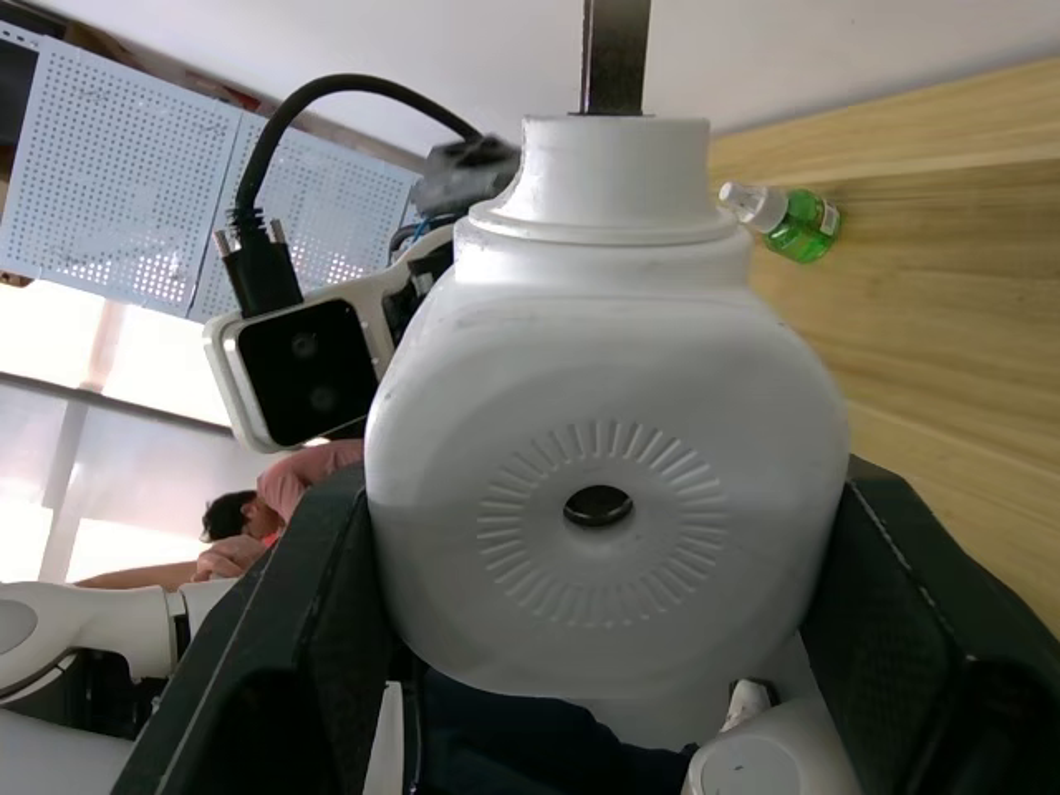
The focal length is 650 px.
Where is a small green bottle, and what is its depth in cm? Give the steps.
Pixel: (797, 222)
Opposite edges: (721, 189), (834, 240)
Size in pixels = √((834 − 721)² + (240 − 189)²) = 124 px
Physical size ≈ 8.4 cm
Depth = focal length × physical size / size in pixels = 650 × 8.4 / 124 = 44.0 cm
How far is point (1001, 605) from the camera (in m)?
0.061
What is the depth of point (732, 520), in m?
0.075
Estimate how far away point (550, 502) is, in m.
0.076
